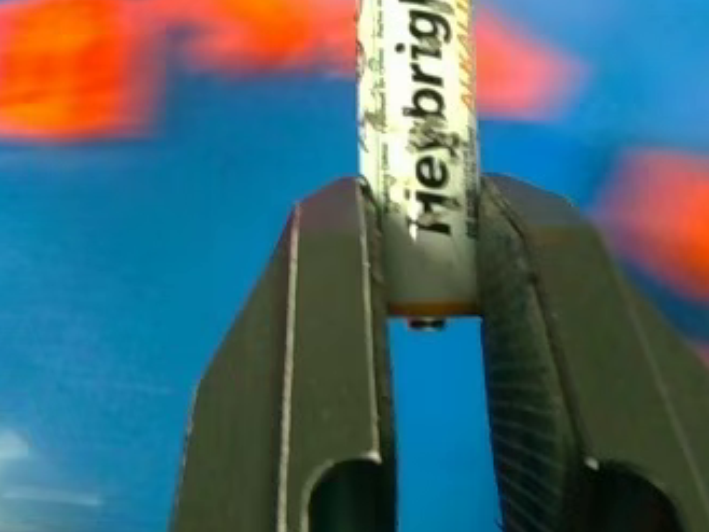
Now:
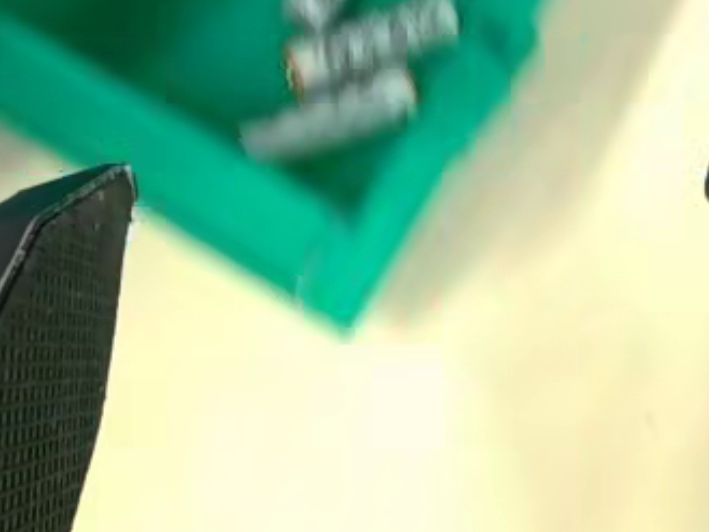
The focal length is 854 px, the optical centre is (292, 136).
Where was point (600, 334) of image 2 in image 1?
out of view
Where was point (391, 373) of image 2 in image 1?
out of view
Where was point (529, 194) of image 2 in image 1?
out of view
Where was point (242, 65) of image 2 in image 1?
out of view
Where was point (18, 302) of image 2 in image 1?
on the gripper
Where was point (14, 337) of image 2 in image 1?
on the gripper
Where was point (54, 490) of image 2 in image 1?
on the gripper
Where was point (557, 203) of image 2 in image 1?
out of view
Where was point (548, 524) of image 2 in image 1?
out of view
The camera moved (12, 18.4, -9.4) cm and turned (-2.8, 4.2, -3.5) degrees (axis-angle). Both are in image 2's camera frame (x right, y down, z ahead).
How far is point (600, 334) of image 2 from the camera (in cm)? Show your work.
Match in image 1: out of view, so can't triangulate
Estimated depth ≈ 22.0 cm
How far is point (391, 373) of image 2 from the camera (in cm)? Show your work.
Match in image 1: out of view, so can't triangulate
Estimated depth ≈ 21.4 cm
